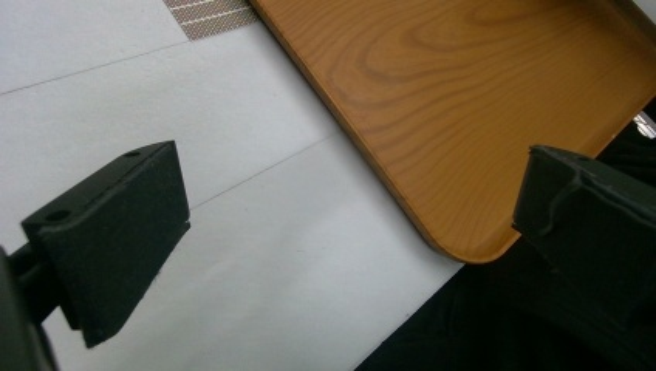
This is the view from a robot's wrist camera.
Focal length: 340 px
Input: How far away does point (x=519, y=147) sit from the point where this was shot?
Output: Approx. 0.240 metres
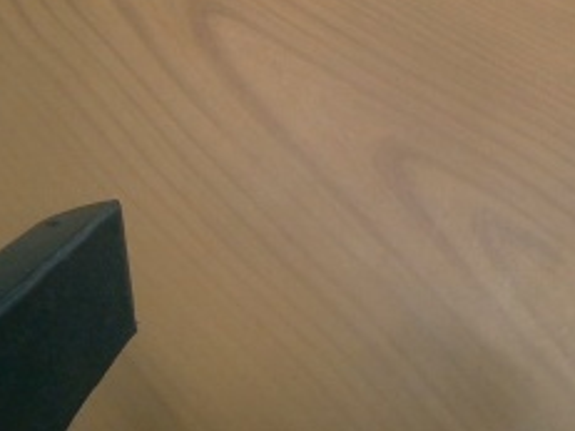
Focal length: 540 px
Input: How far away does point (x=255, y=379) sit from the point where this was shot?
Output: Approx. 0.160 metres
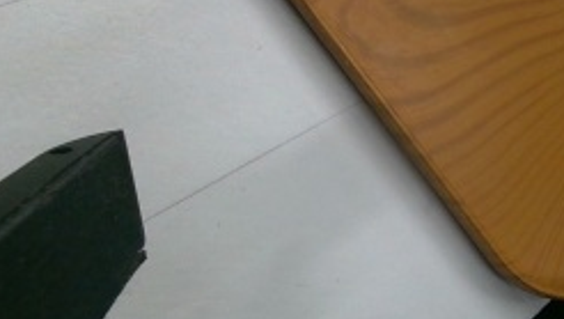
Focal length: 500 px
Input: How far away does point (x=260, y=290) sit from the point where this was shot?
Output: Approx. 0.164 metres
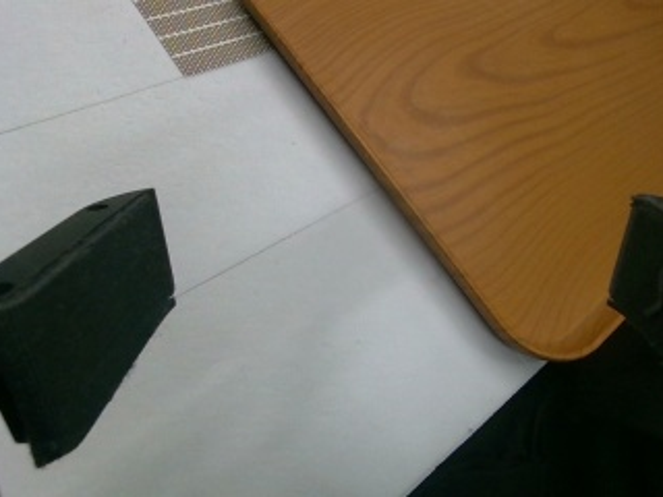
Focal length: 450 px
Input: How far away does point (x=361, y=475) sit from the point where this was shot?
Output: Approx. 0.160 metres
